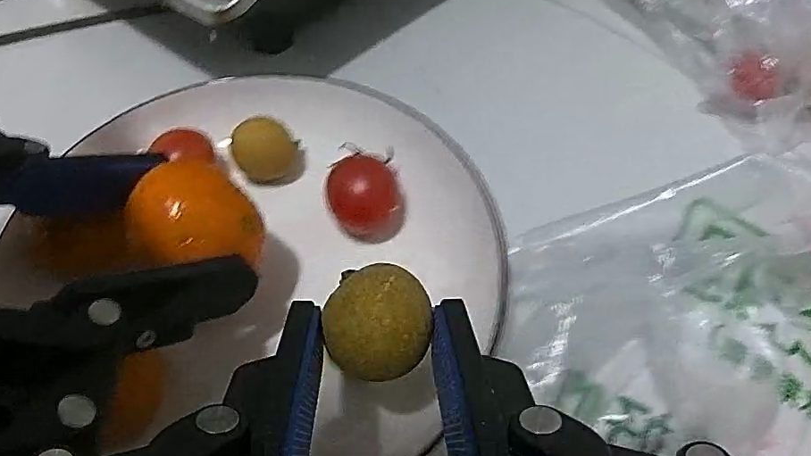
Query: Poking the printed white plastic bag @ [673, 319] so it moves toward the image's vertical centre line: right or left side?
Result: Right
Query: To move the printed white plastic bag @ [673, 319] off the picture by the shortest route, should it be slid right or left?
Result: Right
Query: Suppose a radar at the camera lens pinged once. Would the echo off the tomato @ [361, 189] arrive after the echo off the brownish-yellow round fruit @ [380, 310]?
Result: Yes
